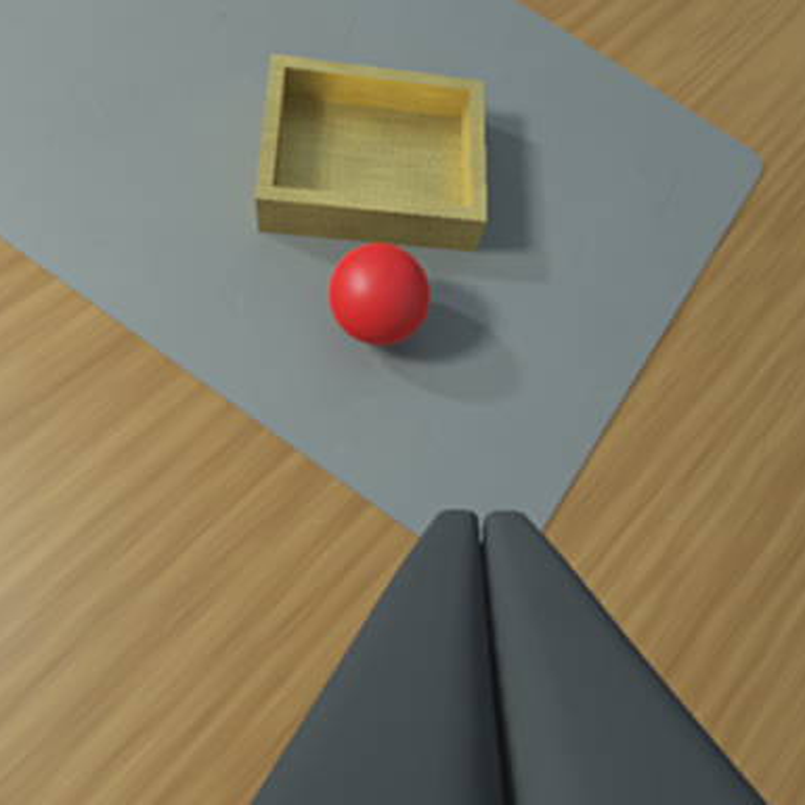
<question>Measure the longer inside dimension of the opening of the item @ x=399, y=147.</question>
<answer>8 centimeters</answer>
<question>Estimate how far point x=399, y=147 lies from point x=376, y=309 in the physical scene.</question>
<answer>10 centimeters</answer>
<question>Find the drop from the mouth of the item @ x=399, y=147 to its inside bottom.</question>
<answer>2 centimeters</answer>
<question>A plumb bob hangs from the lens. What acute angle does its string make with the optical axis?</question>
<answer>22 degrees</answer>
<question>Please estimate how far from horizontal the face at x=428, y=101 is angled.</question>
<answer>89 degrees</answer>
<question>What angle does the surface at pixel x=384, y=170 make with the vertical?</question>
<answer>90 degrees</answer>
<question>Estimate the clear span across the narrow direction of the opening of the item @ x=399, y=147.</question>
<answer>6 centimeters</answer>
